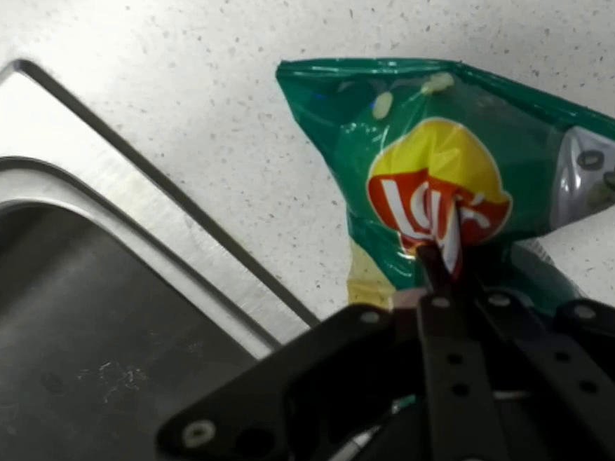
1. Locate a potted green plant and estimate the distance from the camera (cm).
not in this picture
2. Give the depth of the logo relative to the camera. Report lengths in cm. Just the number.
14.0
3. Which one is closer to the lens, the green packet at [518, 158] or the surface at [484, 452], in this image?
surface at [484, 452]
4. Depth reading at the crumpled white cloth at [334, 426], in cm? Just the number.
not in view
